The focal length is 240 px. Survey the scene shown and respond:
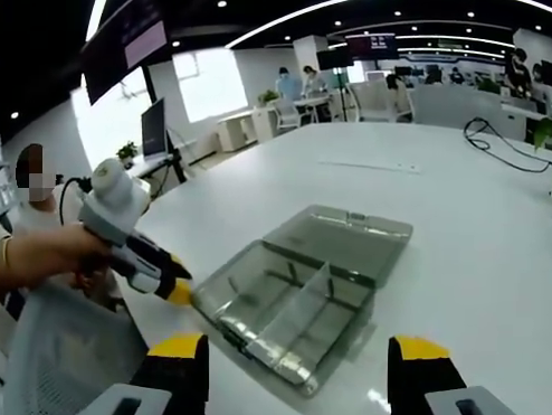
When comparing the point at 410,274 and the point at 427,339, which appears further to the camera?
the point at 410,274

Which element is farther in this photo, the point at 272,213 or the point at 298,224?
the point at 272,213

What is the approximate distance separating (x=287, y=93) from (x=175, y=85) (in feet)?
7.821

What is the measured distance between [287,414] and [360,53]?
3.032 metres

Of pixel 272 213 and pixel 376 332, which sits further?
pixel 272 213

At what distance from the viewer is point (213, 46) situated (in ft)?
14.817

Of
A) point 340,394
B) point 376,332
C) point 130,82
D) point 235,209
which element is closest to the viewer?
point 340,394

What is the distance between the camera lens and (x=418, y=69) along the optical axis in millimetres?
4509

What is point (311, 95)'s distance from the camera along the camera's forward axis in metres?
3.980

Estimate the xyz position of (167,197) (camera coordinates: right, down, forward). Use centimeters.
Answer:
(-37.3, -4.2, 75.1)

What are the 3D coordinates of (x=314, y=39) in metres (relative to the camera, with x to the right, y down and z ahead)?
(0.782, -4.026, 4.544)

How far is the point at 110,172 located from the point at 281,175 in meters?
0.479

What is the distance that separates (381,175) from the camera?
0.490 m

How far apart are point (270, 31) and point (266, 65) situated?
3.386ft

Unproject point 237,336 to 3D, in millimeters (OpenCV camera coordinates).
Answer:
(-35, 106, 175)

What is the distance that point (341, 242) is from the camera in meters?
0.282

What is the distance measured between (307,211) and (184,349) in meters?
0.300

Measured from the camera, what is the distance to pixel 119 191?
19.2 cm

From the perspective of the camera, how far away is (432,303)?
19.0 cm

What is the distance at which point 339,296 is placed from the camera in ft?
0.762

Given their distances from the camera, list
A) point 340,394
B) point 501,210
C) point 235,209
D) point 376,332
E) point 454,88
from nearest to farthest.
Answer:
1. point 340,394
2. point 376,332
3. point 501,210
4. point 235,209
5. point 454,88

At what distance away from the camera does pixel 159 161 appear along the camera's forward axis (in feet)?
2.691

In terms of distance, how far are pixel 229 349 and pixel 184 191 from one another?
0.616 metres
